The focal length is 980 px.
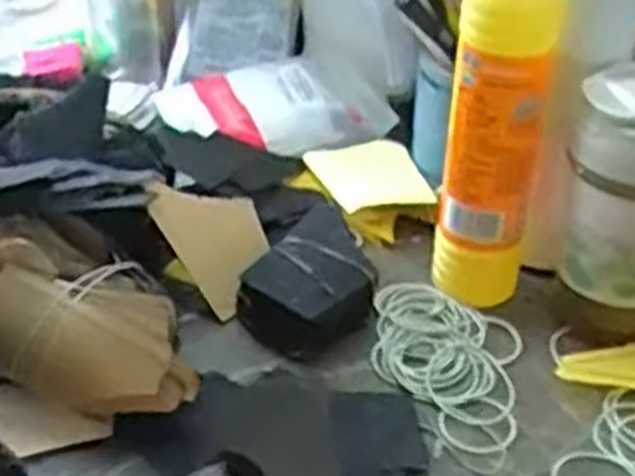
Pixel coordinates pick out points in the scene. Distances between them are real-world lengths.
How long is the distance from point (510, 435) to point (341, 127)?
29.8 centimetres

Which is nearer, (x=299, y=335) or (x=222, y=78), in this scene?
(x=299, y=335)

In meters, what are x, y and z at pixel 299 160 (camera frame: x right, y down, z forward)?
(-0.013, -0.058, 0.735)

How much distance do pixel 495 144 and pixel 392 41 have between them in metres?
0.183

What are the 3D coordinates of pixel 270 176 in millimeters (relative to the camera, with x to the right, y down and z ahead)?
(-34, -44, 713)

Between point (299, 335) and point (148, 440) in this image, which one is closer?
point (148, 440)

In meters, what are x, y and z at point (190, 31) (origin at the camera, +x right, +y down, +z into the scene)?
(-0.102, -0.165, 0.793)

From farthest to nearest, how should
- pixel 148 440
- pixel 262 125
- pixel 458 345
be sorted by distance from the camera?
pixel 262 125 > pixel 458 345 > pixel 148 440

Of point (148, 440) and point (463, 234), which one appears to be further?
point (463, 234)

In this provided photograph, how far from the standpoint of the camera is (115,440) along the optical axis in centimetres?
52.1

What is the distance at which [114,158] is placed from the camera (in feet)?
1.865

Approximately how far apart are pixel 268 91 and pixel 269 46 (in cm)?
6.7

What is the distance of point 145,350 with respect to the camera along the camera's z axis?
483 millimetres

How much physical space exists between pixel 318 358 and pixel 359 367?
27 millimetres

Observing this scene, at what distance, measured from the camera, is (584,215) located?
0.529 metres

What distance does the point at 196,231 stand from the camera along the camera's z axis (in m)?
0.569

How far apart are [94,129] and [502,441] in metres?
0.297

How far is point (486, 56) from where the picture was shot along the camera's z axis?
20.10 inches

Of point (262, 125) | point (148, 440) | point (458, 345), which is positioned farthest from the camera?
point (262, 125)

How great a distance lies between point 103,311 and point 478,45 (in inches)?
9.24

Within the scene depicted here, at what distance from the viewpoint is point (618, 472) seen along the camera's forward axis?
50.2 centimetres

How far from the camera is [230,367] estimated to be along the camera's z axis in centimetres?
57.8

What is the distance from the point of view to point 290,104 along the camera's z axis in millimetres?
734
